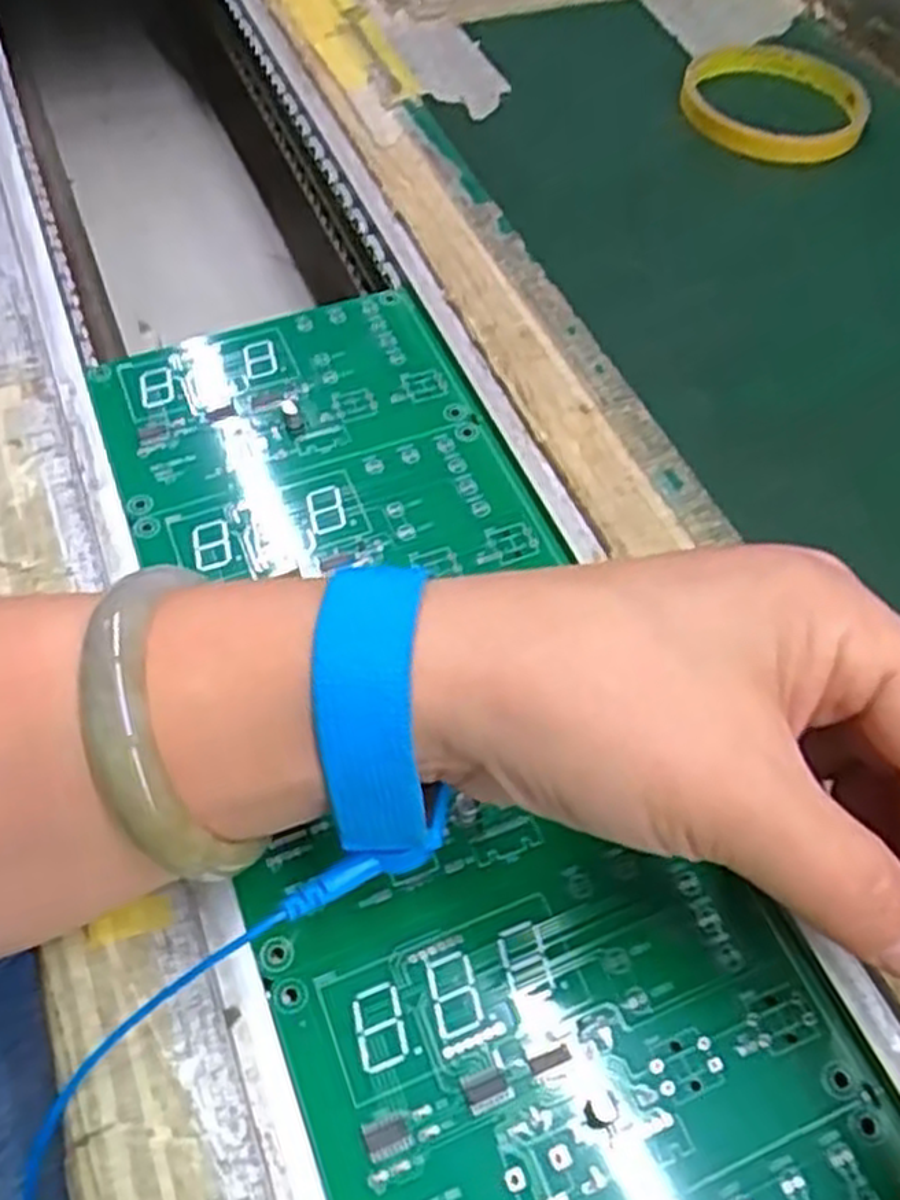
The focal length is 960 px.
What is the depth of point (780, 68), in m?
0.43
